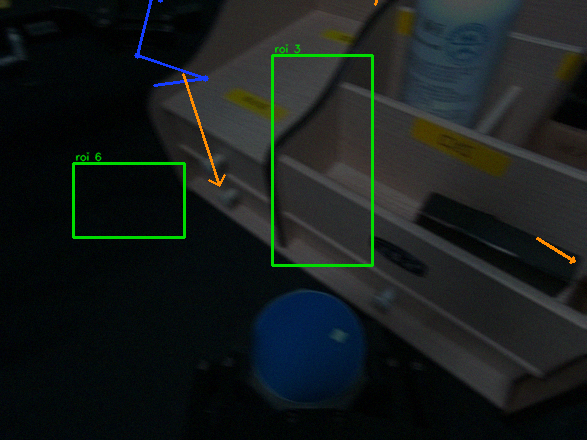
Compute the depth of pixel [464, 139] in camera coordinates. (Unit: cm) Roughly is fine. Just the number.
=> 18
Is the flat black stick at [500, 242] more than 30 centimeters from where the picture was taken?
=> Nope
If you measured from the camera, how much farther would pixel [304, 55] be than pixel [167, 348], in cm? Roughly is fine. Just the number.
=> 4
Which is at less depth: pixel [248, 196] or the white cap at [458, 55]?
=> white cap at [458, 55]
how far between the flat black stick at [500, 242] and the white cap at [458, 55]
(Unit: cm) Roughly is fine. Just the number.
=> 9
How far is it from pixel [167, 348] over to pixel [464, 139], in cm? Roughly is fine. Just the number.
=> 21
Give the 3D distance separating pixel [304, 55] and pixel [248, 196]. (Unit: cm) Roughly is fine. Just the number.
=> 12
